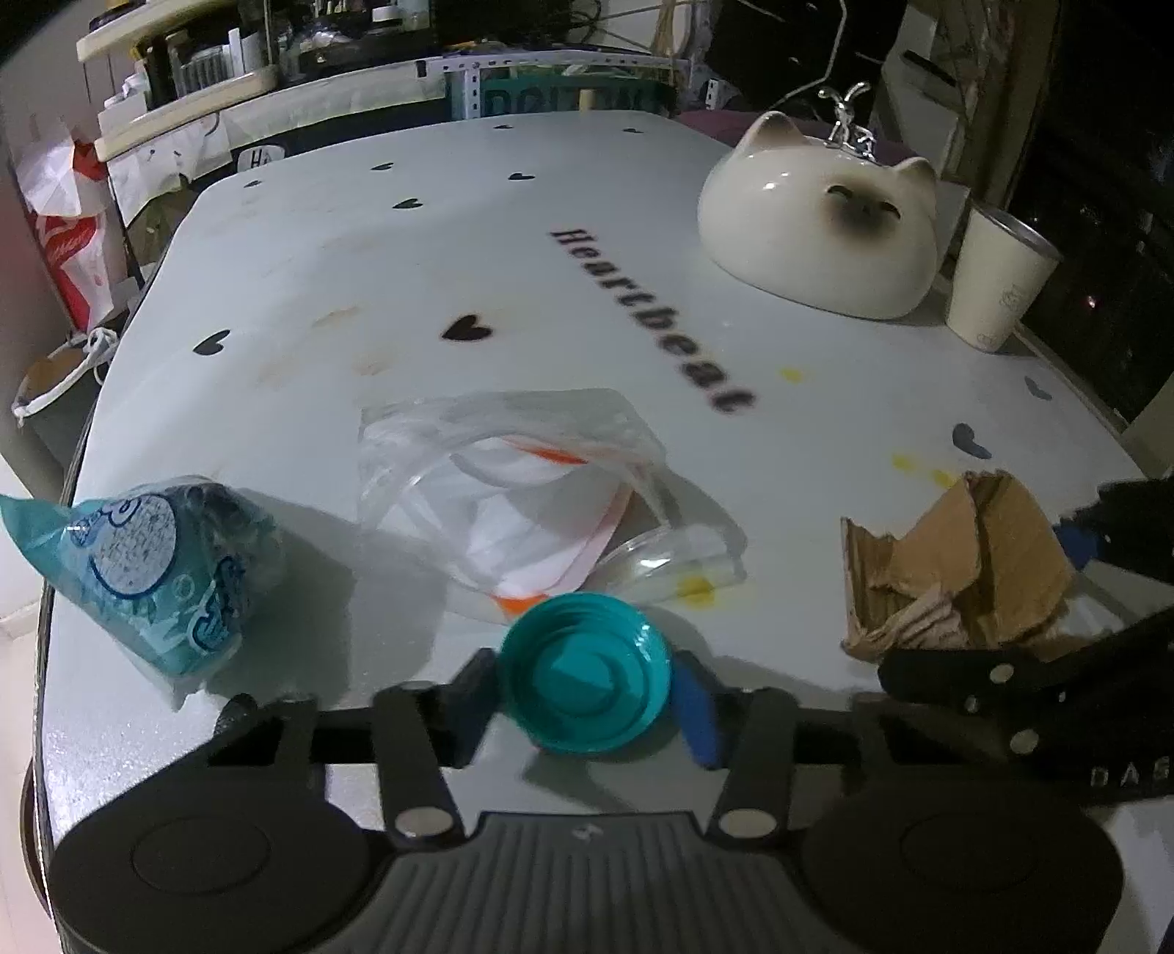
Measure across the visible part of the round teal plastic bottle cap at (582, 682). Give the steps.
True size ≈ 4.6 cm
Edges: (578, 755), (589, 593)
Apparent size = √((589 - 578)² + (755 - 593)²) = 162 px
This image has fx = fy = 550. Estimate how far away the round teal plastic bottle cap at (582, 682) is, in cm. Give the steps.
Distance = focal length · true size / apparent size = 550 · 4.6 / 162 = 15.6 cm
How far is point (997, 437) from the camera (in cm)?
26.0
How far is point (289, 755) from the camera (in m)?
0.073
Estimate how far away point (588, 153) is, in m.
0.503
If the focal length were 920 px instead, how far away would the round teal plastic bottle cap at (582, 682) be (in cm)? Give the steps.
Distance = focal length · true size / apparent size = 920 · 4.6 / 162 = 26.1 cm
